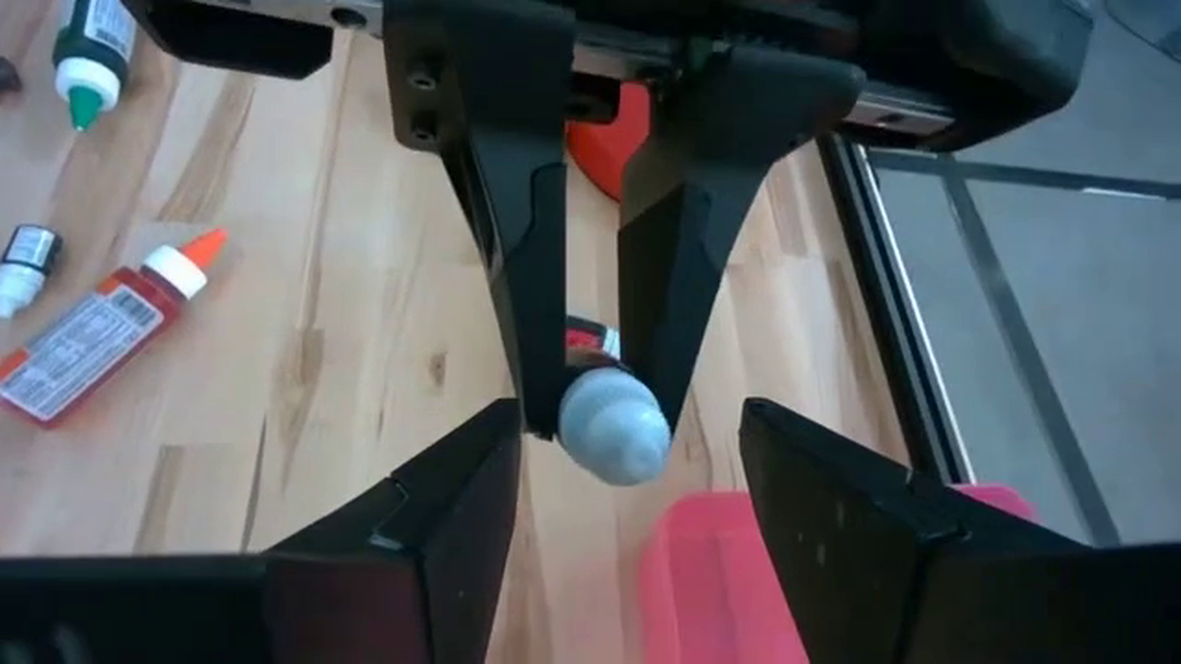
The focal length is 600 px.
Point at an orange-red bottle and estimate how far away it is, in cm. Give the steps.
Pixel: (63, 366)
Edges: (94, 292), (139, 350)
Size in pixels = √((139 − 94)² + (350 − 292)²) = 73 px
True size ≈ 3.2 cm
Distance = focal length × true size ÷ size in pixels = 600 × 3.2 ÷ 73 = 26.3 cm
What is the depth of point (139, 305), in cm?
28.2
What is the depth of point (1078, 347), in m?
1.61
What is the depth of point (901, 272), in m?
0.40
